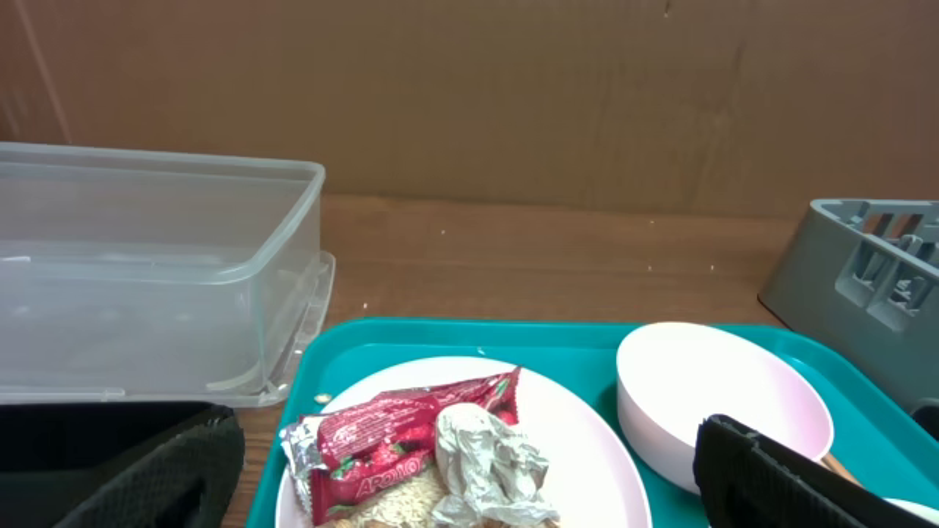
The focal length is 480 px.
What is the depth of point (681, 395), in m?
0.331
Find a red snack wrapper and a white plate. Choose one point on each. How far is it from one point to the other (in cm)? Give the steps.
Red snack wrapper: pixel (376, 442), depth ≈ 23.3 cm
White plate: pixel (594, 490), depth ≈ 26.3 cm
Gap across the image ≈ 12.1 cm
Depth gap = 26.3 - 23.3 = 3.0 cm
Straight-line distance = √(gap across the image² + depth gap²) = √(12.1² + 3.0²) = 12.5 cm
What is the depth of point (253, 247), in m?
0.437
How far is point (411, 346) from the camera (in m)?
0.362
